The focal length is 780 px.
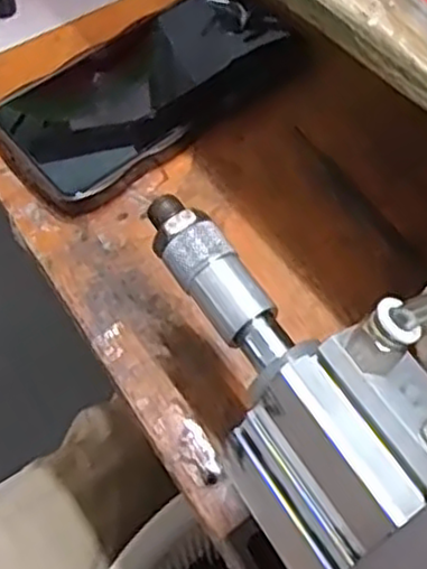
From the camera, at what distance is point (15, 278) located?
3.727 feet

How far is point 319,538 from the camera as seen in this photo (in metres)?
0.246

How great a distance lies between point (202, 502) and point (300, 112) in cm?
19.8

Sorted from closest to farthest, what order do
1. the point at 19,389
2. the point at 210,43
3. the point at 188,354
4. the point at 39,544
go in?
1. the point at 188,354
2. the point at 39,544
3. the point at 210,43
4. the point at 19,389

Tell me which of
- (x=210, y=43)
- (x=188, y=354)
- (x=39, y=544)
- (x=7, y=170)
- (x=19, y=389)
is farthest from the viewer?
(x=19, y=389)

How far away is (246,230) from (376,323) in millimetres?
145

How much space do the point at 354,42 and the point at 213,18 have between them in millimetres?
326

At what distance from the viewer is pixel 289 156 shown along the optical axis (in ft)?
1.279

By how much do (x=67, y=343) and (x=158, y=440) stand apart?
0.796 m

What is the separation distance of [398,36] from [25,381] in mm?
925

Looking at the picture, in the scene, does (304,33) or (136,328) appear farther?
(304,33)

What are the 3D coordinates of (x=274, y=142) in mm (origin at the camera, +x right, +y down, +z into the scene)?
(31, -72, 393)

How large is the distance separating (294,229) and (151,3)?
16.3cm

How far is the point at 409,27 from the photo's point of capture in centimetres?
24.6

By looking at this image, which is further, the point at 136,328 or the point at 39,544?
the point at 39,544

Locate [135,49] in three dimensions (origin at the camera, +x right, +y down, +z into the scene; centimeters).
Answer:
(-5.5, -16.5, 53.3)

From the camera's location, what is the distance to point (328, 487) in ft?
0.776

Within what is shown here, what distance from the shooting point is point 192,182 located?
381 mm

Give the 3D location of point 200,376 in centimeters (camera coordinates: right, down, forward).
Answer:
(-0.6, 3.7, 33.7)

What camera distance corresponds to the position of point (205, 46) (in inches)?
22.74

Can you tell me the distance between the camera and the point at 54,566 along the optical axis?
1.532 feet

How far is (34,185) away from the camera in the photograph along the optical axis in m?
0.378

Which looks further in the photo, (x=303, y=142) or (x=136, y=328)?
(x=303, y=142)
